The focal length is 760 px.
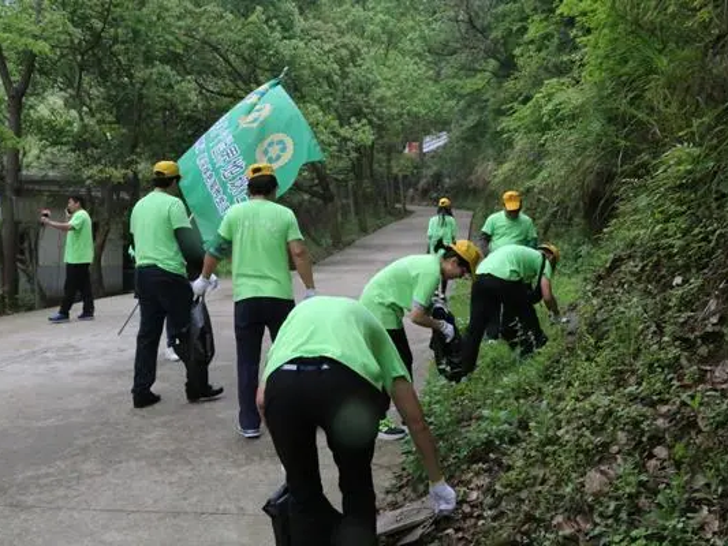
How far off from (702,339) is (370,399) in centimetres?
215

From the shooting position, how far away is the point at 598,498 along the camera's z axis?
10.8ft

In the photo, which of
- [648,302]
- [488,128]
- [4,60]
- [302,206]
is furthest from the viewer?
[302,206]

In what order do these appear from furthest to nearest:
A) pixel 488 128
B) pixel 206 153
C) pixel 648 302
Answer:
1. pixel 488 128
2. pixel 206 153
3. pixel 648 302

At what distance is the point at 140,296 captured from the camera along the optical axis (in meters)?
5.99

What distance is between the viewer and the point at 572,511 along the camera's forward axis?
131 inches

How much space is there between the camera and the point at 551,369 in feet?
17.3

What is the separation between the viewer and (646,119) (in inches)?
281

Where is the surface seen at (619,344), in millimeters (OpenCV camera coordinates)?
(1553, 436, 4620)

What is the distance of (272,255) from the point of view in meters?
5.17

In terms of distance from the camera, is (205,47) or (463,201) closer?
(205,47)

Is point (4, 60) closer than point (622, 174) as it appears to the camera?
No

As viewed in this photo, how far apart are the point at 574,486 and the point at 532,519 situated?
241mm

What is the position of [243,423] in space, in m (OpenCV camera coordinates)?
(-0.84, 1.06, 5.37)

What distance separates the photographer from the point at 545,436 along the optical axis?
4002 mm

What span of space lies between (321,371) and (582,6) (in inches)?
286

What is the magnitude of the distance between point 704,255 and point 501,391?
1.56 m

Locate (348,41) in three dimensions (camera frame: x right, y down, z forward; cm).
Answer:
(-41, -630, 2081)

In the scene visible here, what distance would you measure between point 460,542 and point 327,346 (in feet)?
4.23

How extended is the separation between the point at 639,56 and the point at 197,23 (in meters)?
12.6

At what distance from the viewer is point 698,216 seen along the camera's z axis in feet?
16.5

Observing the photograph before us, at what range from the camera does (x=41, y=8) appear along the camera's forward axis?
15.3 m

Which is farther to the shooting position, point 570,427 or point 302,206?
point 302,206
